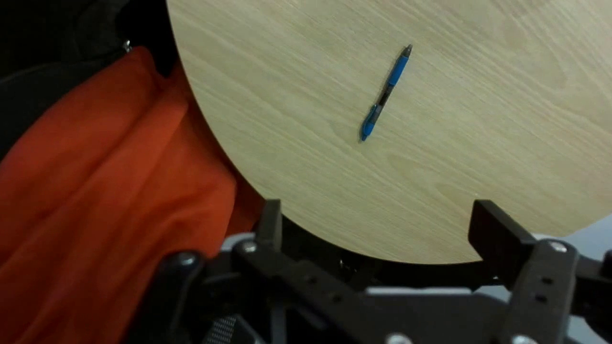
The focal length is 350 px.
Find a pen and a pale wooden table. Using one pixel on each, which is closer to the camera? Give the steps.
Pen: at (385, 96), depth ≈ 47.8 cm
Pale wooden table: at (502, 144), depth ≈ 56.6 cm
Compare the depths: 47.8 < 56.6
Closer: pen
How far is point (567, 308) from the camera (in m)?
0.082
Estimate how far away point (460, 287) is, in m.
0.999
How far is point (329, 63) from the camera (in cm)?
44.8
